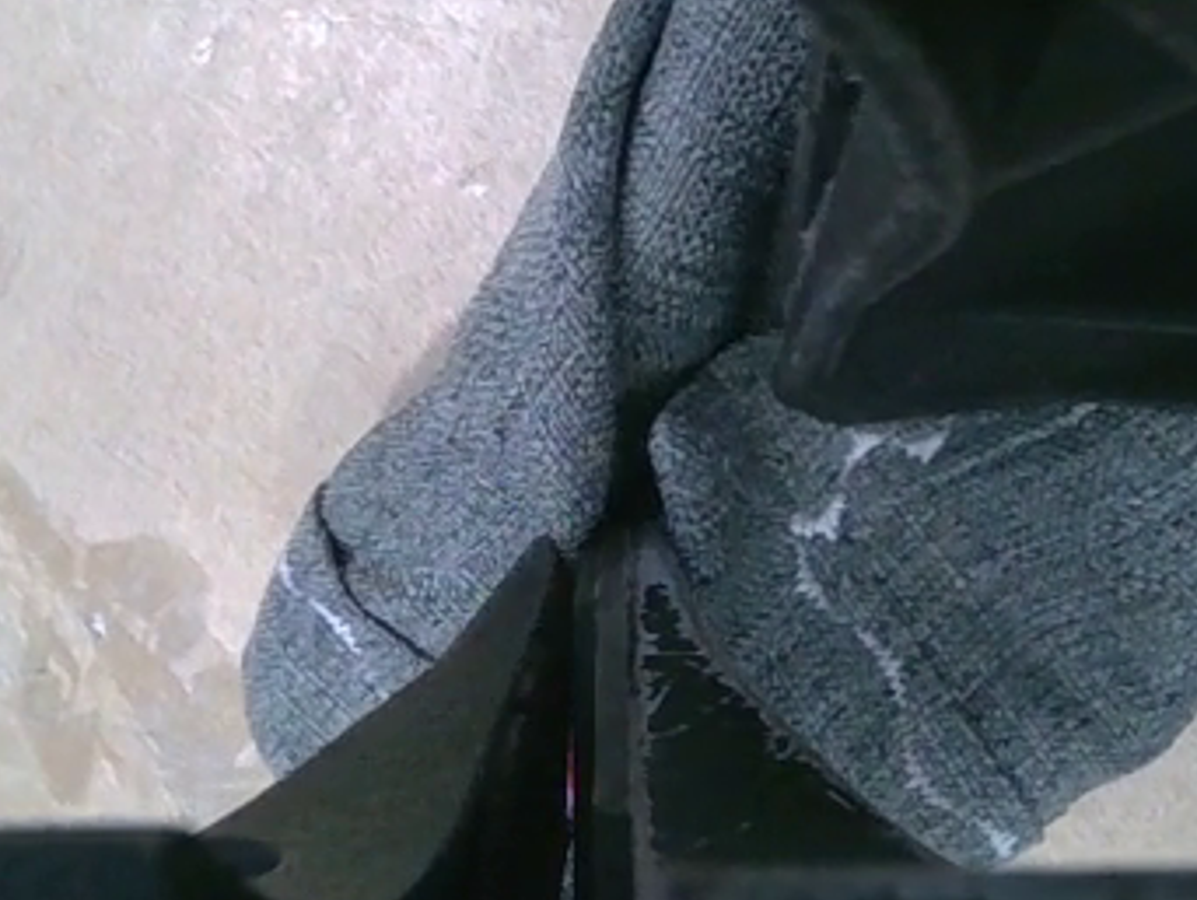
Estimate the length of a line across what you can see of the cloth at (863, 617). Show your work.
Actual size ≈ 8.3 cm
Edges: (460, 325), (1098, 787)
Apparent size = √((1098 - 460)² + (787 - 325)²) = 788 px
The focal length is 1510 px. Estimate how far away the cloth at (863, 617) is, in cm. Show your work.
Distance = focal length × actual size / apparent size = 1510 × 8.3 / 788 = 15.9 cm
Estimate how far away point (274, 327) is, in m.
0.185
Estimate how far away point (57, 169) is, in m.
0.184
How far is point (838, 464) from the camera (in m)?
0.147
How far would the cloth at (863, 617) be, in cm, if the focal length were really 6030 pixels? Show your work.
Distance = focal length × actual size / apparent size = 6030 × 8.3 / 788 = 63.5 cm
